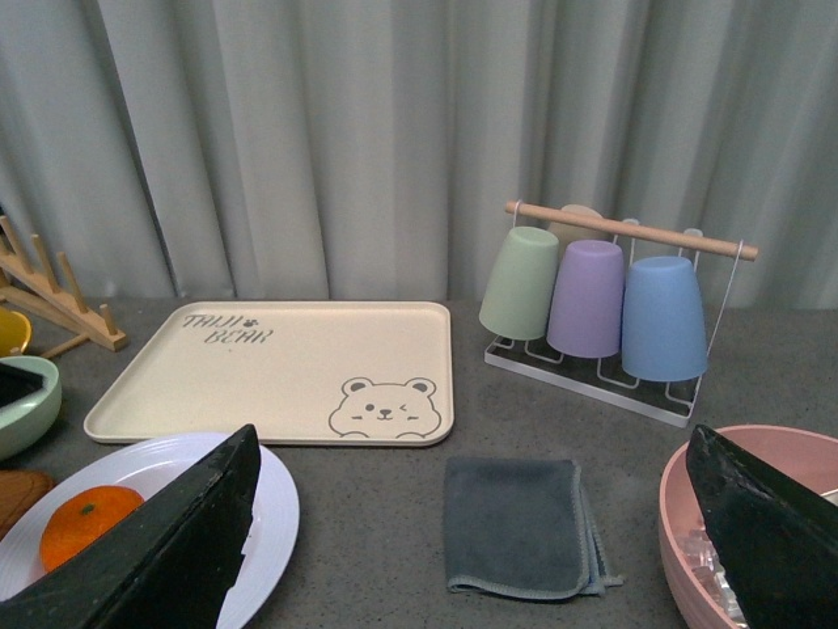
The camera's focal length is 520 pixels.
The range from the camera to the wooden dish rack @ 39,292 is 70.4 cm.
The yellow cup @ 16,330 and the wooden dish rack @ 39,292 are 11.2 cm apart.
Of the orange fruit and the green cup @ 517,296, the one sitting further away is the green cup.
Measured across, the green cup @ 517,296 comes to 7.1 cm.
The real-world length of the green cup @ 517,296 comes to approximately 12.4 cm.
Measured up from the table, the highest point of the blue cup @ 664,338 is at 16.4 cm.
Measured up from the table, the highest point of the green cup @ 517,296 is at 16.2 cm.
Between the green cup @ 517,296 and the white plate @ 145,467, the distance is 39.6 cm.
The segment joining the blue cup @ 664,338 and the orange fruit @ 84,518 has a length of 50.5 cm.
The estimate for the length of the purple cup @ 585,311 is 11.9 cm.
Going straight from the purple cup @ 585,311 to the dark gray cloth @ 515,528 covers 22.6 cm.
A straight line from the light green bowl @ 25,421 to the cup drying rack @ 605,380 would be 59.2 cm long.
